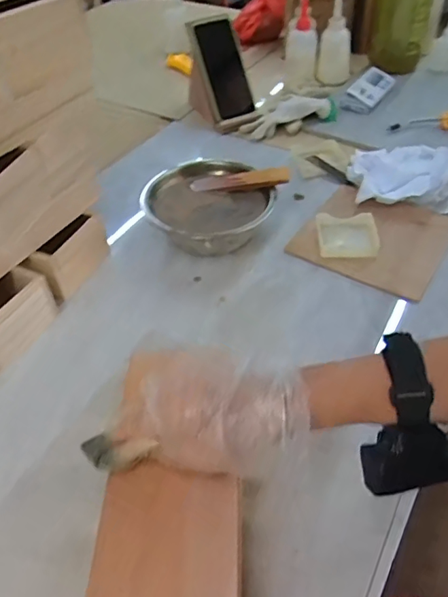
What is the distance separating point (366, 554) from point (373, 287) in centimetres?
31.8

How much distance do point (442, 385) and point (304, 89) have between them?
31.09 inches

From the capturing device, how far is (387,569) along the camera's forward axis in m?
0.401

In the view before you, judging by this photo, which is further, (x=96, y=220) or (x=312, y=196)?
(x=312, y=196)

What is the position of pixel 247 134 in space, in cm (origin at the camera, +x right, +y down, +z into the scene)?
(4.1, -29.4, 90.0)

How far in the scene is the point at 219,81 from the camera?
95.7 cm

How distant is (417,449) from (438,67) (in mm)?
973

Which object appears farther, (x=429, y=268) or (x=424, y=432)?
(x=429, y=268)

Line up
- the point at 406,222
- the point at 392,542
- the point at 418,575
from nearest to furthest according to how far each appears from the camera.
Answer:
the point at 392,542 < the point at 406,222 < the point at 418,575

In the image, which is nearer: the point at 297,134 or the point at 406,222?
the point at 406,222

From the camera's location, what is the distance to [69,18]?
17.66 inches

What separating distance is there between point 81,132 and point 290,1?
2.427 feet

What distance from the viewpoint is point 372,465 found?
0.357 meters

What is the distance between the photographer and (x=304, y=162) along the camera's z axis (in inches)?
31.55

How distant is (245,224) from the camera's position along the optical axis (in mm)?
636

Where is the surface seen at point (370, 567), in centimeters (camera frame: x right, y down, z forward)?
(11.4, 20.9, 39.4)

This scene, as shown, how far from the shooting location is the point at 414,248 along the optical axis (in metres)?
0.657

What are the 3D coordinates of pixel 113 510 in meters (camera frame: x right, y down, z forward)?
(-0.079, 0.152, 0.363)

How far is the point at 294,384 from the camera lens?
1.137 ft

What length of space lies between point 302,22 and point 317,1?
6.2 cm

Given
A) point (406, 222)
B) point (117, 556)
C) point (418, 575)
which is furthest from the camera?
point (418, 575)

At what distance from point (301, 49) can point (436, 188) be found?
1.618ft

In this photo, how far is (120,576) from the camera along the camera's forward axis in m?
0.336
